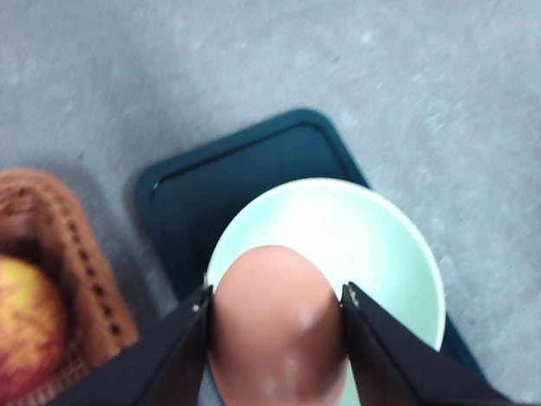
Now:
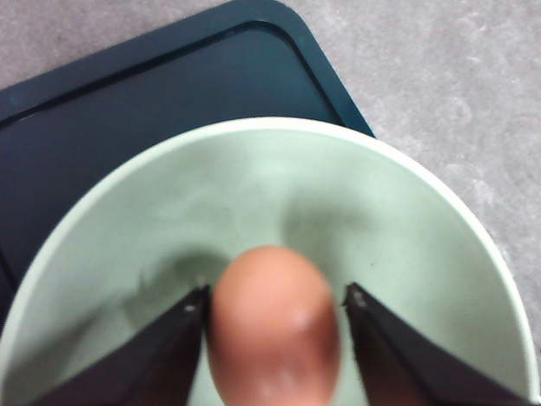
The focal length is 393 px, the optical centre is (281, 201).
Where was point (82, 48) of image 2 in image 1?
[209, 134]
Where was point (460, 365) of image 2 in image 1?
on the gripper
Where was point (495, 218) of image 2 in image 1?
[444, 240]
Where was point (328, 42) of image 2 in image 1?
[346, 133]
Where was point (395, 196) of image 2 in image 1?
[378, 220]
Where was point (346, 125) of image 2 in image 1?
[355, 182]
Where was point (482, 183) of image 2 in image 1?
[436, 219]
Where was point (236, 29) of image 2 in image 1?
[294, 126]
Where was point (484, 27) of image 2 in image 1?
[442, 125]
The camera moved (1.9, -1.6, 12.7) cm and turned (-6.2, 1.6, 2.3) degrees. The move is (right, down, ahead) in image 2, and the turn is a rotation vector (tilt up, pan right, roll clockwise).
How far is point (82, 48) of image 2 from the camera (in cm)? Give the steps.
Match in image 1: (209, 134)
Lens distortion: small
With the camera's turn undone = (209, 134) rotated by (6.2, -1.6, -2.3) degrees = (192, 92)
Shift in x = 192 - 82 = 110 px
Pixels from centre = 192 - 281 = -89 px
Depth = (focal length × move right - pixels from centre × move ahead) / shift = (393 × 1.9 - (-89) × 12.7) / 110 = (746.7 - (-1130.3)) / 110 = 1877 / 110 = 17.1 cm
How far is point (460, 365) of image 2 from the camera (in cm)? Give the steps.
Match in image 1: it moves with the camera, so can't triangulate
Depth ≈ 8.1 cm
